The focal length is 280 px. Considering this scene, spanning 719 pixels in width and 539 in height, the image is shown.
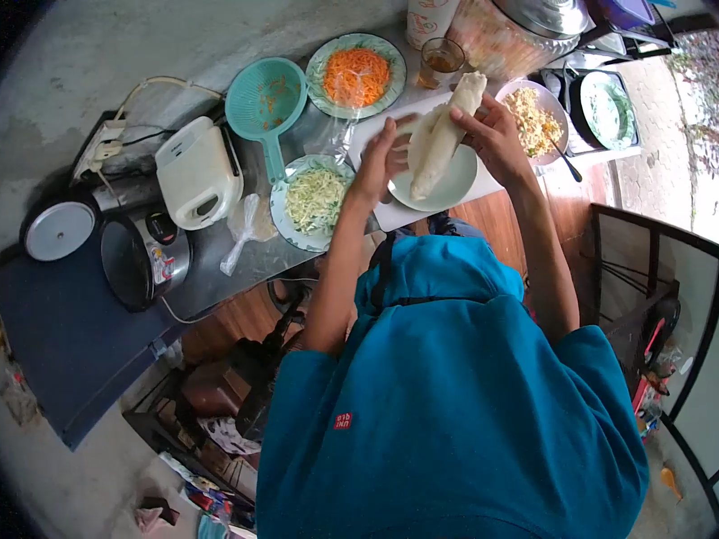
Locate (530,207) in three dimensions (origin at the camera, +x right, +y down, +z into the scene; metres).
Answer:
(0.212, -0.079, 0.289)

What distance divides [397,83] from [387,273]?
40.2cm

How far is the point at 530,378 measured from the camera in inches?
8.07

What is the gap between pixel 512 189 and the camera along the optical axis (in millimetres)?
300

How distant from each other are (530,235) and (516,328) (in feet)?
0.423

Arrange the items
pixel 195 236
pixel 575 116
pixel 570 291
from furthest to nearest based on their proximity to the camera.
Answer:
pixel 195 236 → pixel 575 116 → pixel 570 291

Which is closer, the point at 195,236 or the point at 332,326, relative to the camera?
the point at 332,326

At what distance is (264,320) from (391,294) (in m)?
1.423

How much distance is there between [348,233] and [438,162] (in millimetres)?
150

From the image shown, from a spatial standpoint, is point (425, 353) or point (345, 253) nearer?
point (425, 353)

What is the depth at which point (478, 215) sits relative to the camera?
1.334 m

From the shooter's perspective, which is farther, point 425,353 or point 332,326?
point 332,326

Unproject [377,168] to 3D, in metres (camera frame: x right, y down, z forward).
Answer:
(0.022, -0.128, 0.333)

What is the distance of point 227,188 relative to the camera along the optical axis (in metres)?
0.541

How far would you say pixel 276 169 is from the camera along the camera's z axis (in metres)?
0.515

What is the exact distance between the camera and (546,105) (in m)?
0.432

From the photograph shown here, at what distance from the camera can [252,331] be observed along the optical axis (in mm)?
1783

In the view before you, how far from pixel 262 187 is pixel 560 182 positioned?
147.8 cm

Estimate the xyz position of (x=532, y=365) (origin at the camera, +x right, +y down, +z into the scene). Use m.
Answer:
(0.170, 0.096, 0.222)

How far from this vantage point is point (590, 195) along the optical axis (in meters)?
1.131

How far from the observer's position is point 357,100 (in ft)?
1.619

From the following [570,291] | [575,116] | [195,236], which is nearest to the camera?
[570,291]

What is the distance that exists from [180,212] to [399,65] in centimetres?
60.0
